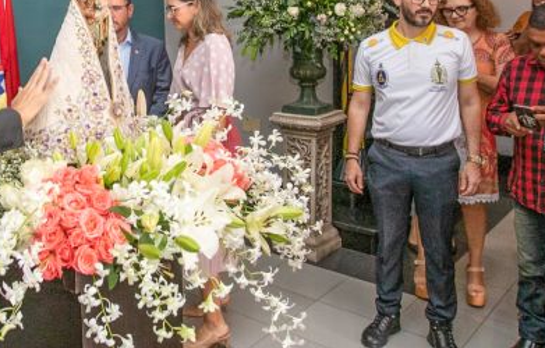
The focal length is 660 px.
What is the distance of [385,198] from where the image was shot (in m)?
3.05

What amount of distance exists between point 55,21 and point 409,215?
3.08 m

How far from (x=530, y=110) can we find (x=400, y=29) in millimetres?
657

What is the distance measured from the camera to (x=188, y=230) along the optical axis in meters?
1.33

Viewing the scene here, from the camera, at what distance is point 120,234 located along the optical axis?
1304mm

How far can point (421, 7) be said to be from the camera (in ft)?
9.19

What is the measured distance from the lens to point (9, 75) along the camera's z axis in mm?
4021

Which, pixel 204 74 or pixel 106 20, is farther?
pixel 204 74

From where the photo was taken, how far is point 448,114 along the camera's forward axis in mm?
2950

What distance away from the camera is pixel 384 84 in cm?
297

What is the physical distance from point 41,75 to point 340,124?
3.40m

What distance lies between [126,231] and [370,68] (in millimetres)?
1937

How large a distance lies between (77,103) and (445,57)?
177 centimetres

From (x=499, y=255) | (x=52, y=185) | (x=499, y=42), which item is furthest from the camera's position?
(x=499, y=255)

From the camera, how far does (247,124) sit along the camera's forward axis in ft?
9.03

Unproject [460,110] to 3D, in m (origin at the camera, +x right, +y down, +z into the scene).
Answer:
(0.86, -0.29, 3.11)

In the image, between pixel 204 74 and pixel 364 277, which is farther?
pixel 364 277

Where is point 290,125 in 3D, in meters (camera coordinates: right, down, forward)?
(0.11, -0.31, 4.29)

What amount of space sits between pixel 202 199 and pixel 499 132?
1924 millimetres

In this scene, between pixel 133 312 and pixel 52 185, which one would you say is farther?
pixel 133 312

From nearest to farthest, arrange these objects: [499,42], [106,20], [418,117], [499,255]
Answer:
[106,20]
[418,117]
[499,42]
[499,255]

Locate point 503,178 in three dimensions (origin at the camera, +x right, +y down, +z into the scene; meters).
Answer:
(2.07, 0.04, 6.15)

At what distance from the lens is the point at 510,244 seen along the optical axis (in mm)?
4680
